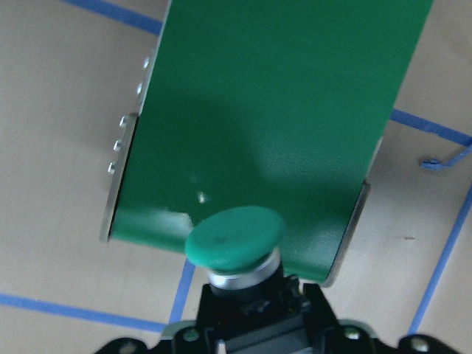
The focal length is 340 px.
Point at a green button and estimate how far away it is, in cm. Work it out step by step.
Location: (228, 243)
Opposite edges: (186, 252), (284, 228)
Size in the image = √((284 - 186)² + (252 - 228)²) = 101 px
True size ≈ 4.5 cm
Depth = focal length · true size / size in the image = 340 · 4.5 / 101 = 15.1 cm
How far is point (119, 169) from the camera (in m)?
0.20
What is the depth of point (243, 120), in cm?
20.8
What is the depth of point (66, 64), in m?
0.25
